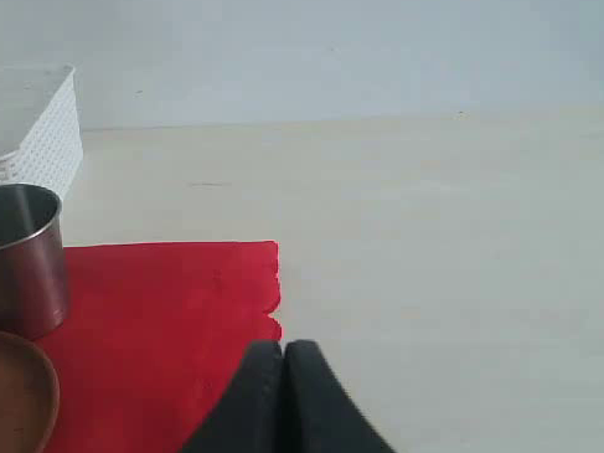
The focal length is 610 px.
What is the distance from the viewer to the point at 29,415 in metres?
0.328

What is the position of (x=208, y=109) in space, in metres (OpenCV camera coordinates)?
(-0.103, -0.129, 0.673)

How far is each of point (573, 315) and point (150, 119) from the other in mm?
469

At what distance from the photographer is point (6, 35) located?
2.011 ft

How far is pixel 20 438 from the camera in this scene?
31.6cm

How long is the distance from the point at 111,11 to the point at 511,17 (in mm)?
406

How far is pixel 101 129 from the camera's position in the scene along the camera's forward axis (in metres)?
0.674

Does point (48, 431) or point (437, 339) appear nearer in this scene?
point (48, 431)

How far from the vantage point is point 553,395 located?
14.13 inches

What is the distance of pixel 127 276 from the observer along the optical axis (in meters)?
0.433

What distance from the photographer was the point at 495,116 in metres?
0.689

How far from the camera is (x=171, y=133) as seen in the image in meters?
0.666

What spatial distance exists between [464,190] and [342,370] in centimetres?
24.6

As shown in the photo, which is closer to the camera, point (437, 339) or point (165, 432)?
point (165, 432)

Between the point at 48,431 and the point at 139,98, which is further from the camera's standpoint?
the point at 139,98

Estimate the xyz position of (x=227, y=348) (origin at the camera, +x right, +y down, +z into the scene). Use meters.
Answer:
(-0.046, 0.075, 0.379)

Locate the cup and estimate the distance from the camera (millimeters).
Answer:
(3, 258), 345 millimeters

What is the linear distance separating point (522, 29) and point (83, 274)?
497 mm
